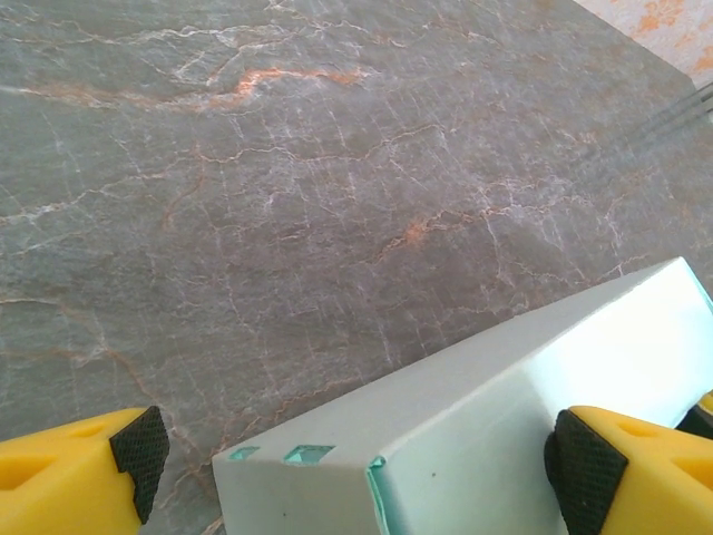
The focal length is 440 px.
Prompt: how far is the hand from the paper box at pixel <429, 450> at the finger tips
Give it in metres. Just the number.
Response: 0.019

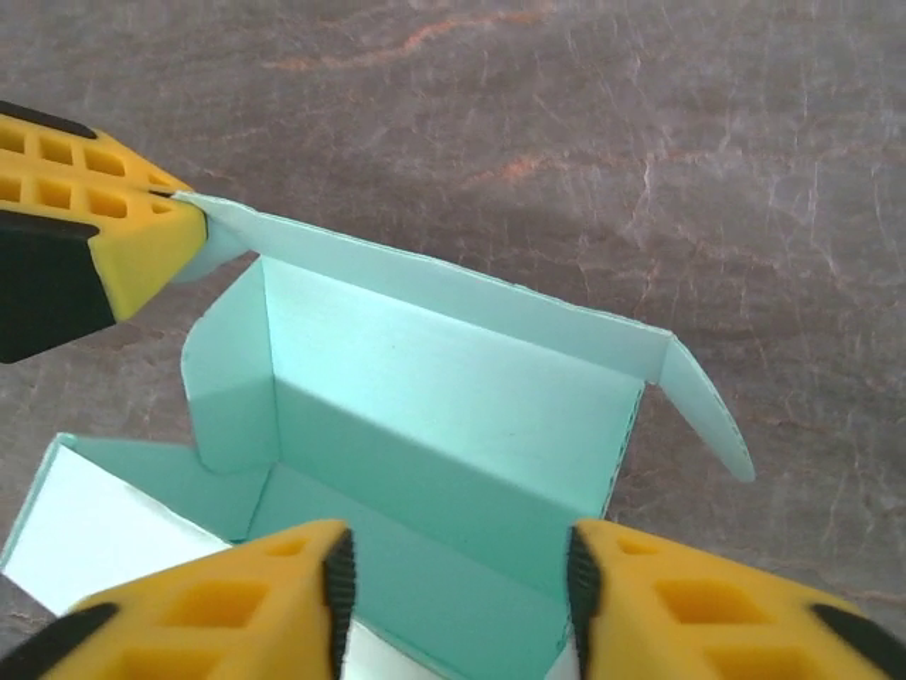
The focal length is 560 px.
Prompt: how far is the hand from the pale mint-blue thin-card paper box at pixel <429, 403> at the finger tips
Give it in metres. Just the number.
Response: 0.096

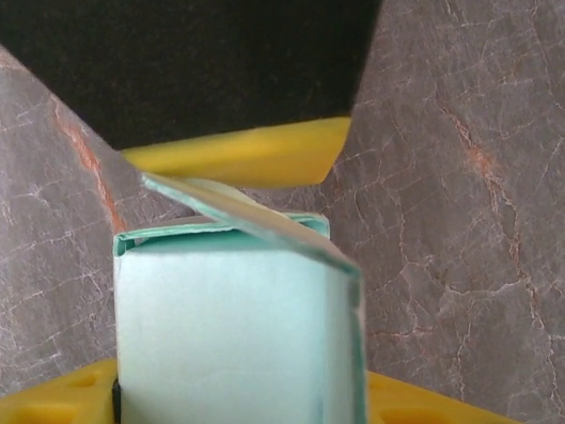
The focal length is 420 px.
Prompt: how far is the hand from the pale mint-blue thin-card paper box at pixel <240, 300> at the finger tips
Give it in metres. Just the number.
Response: 0.036

